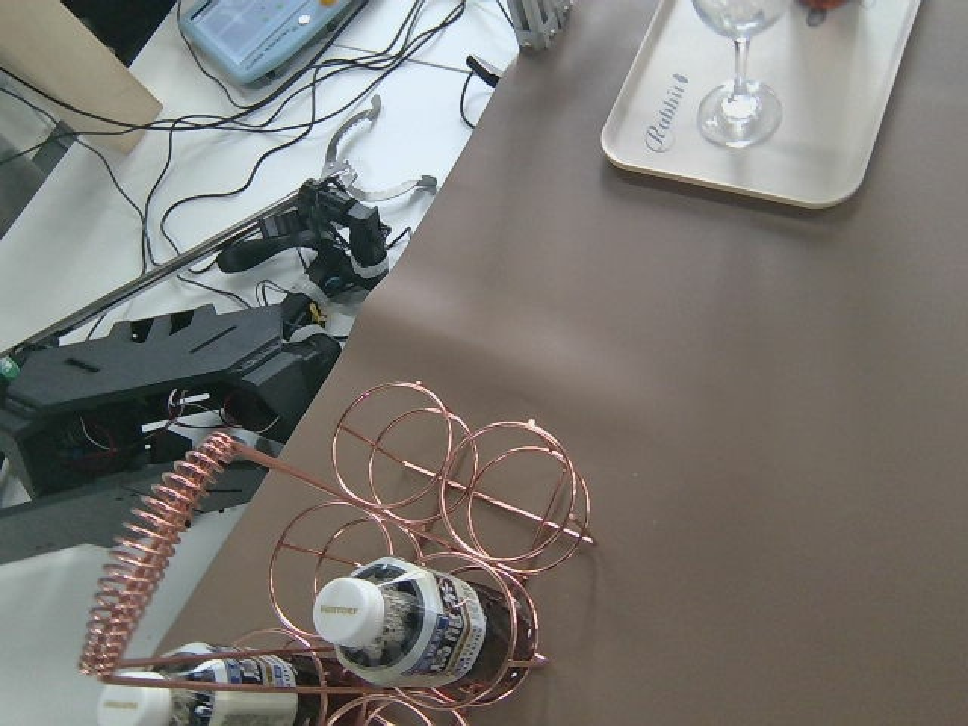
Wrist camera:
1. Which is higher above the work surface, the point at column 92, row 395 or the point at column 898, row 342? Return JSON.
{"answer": "point at column 92, row 395"}
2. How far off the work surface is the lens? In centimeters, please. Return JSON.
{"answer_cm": 52.7}
